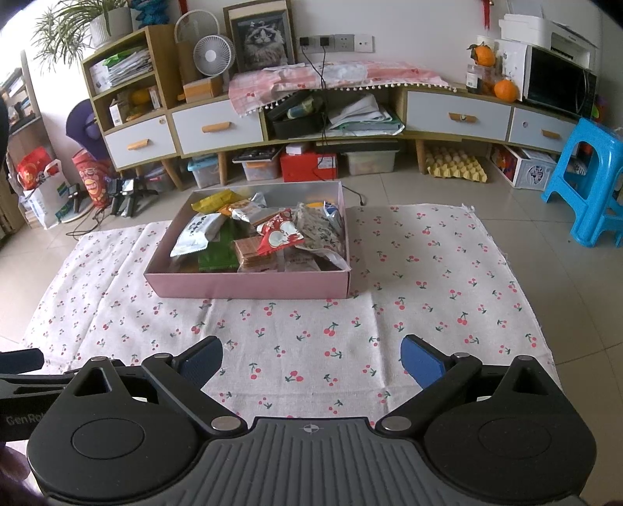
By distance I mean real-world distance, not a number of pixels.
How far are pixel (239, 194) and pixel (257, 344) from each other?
Approximately 26.0 centimetres
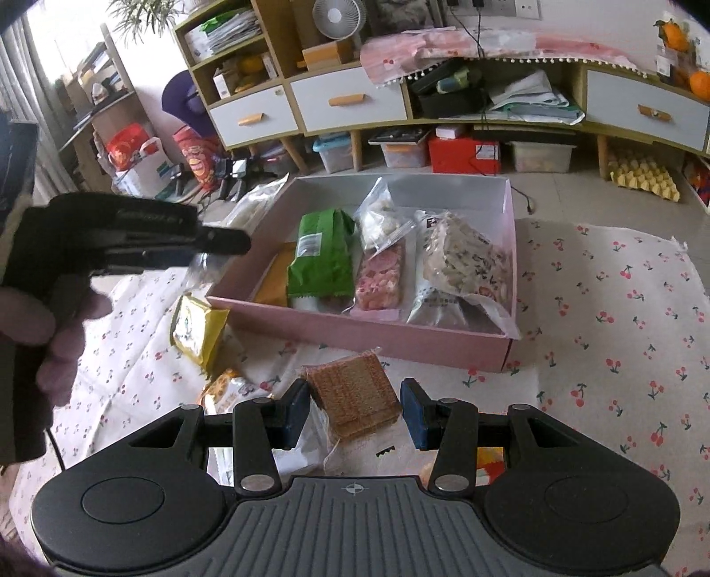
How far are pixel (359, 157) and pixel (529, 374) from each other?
Approximately 107.5 centimetres
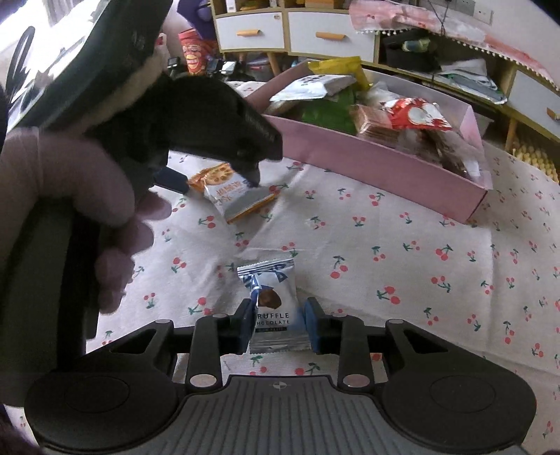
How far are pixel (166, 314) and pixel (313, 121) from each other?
Approximately 21.7 centimetres
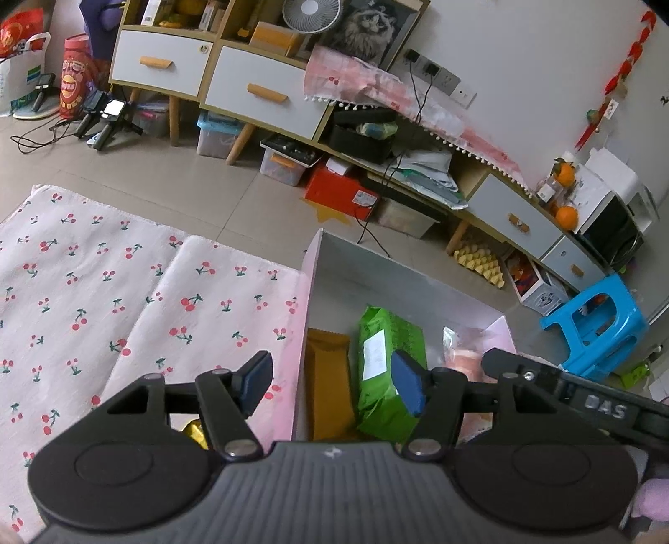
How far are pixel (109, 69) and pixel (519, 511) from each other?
Approximately 132.4 centimetres
